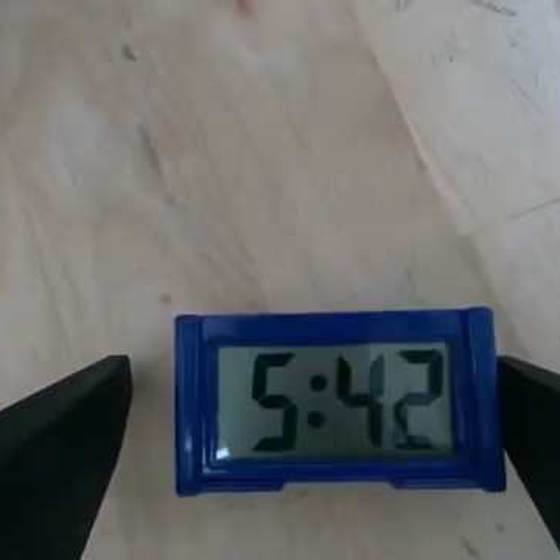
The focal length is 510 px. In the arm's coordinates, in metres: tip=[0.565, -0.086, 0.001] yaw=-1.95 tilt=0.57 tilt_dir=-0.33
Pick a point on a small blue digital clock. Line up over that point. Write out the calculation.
Small blue digital clock: pixel (329, 397)
Where the gripper would land: (308, 373)
Error right in the image ≈ 0.003 m
Error up in the image ≈ -0.005 m
Image right, in the arm's axes = (cos(yaw), sin(yaw)) = (cos(-1.95), sin(-1.95)) = (-0.370, -0.929)
Image up, in the arm's axes = (-sin(yaw), cos(yaw)) = (0.929, -0.370)
Move = error right · image right + error up · image up = 0.003 · (-0.370, -0.929) + (-0.005) · (0.929, -0.370) = (-0.006, -0.001) m
New position = tip + move = (0.565, -0.086) + (-0.006, -0.001) = (0.559, -0.087) m
Length of the move = √((-0.006)² + (-0.001)²) = 0.006 m
Lined up to begin with (within 0.02 m)? 0.006 < 0.02, so yes
